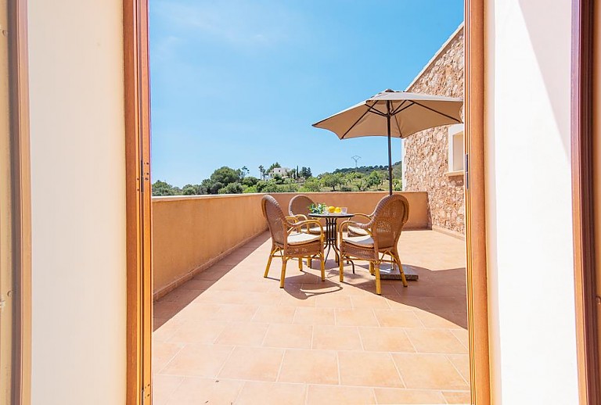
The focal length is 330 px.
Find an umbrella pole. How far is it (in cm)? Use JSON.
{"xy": [389, 148], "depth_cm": 473.6}
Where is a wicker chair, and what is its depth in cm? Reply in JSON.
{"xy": [377, 238], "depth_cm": 388.9}
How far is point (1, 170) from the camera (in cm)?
143.3
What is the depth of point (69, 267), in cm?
173.7
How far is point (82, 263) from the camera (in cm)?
178.7
